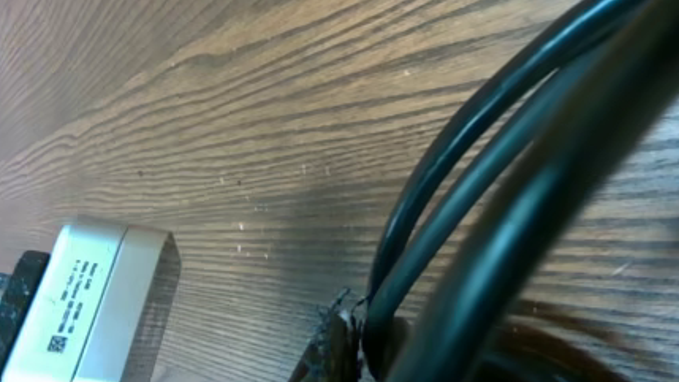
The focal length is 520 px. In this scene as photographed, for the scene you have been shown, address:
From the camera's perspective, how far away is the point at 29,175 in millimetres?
481

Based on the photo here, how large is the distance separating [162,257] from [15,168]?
473mm

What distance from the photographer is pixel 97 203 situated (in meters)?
0.358

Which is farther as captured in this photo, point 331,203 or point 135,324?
point 331,203

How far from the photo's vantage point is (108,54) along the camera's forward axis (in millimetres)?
306

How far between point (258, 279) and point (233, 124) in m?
0.067

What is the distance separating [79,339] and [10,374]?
1.4 centimetres

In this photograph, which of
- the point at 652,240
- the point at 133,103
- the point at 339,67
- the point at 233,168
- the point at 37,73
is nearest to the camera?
the point at 652,240

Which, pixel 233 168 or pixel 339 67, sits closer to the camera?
pixel 339 67

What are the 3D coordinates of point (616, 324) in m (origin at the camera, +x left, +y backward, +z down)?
(-0.064, -0.115, 0.030)

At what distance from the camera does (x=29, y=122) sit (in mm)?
456

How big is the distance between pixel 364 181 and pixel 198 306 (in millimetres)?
144

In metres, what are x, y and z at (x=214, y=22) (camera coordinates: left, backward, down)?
(0.053, -0.218, -0.072)

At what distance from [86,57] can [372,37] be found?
25.3 centimetres

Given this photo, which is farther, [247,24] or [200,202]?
[200,202]

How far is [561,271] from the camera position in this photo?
12.3cm

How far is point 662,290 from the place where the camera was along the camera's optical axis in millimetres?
107

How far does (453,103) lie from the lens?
137 millimetres

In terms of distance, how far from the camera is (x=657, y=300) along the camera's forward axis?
0.354ft

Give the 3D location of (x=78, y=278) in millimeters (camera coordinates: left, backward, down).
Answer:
(60, -125, 20)

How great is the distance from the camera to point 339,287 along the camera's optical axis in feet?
0.610

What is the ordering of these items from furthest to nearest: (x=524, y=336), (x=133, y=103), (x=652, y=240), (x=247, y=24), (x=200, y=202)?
(x=133, y=103), (x=200, y=202), (x=247, y=24), (x=524, y=336), (x=652, y=240)

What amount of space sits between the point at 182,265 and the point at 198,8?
0.130 meters
